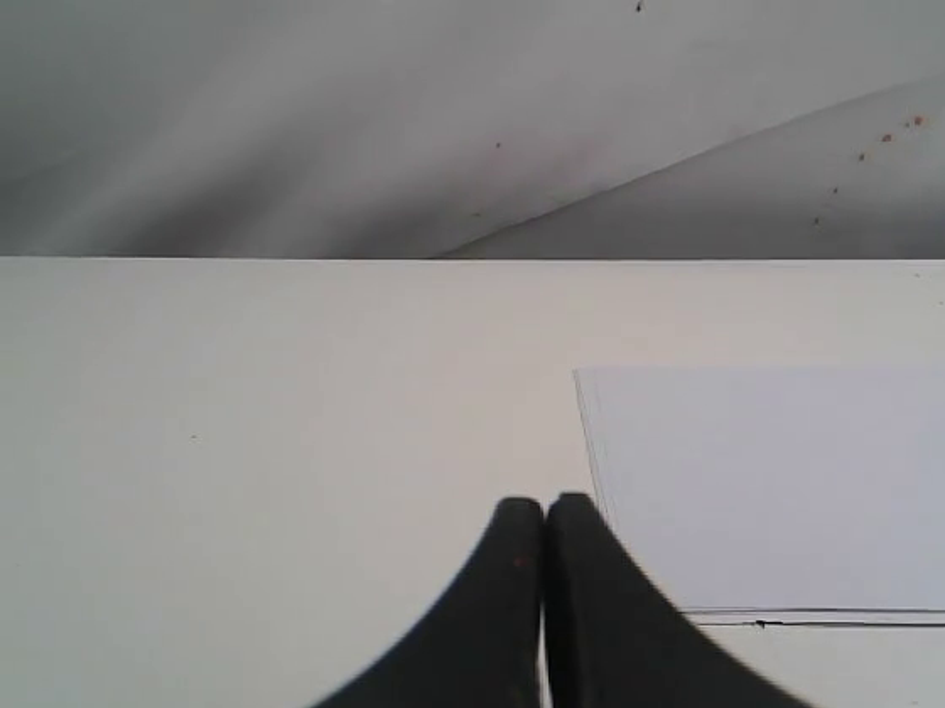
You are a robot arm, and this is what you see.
In order to align with the plain white rectangular paper at <827, 488>, should the arm translate left or right? Tell me briefly.
Right for the plain white rectangular paper at <827, 488>.
how much further forward from the jaw tips to the plain white rectangular paper at <827, 488>
Give it in cm. Tell me briefly.
Still 30 centimetres.
